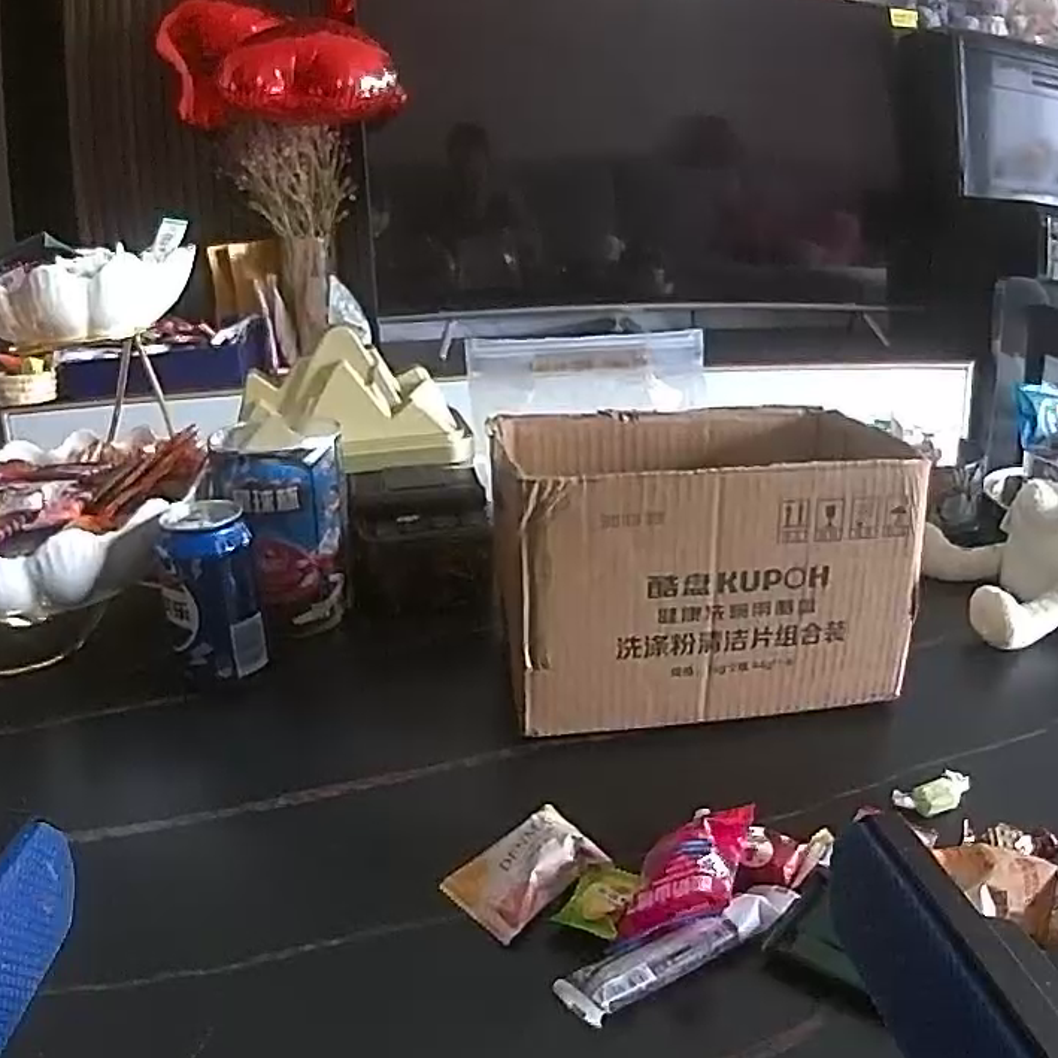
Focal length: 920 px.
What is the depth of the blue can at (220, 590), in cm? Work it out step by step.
True size ≈ 5.7 cm
Edges: (165, 598), (255, 586)
Size in pixels = sqrt((255 - 165)^2 + (598 - 586)^2) = 91 px
Distance = focal length * true size / size in pixels = 920 * 5.7 / 91 = 57.6 cm
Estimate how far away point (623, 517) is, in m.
0.45
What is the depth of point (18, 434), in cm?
165.4
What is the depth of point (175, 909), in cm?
38.8
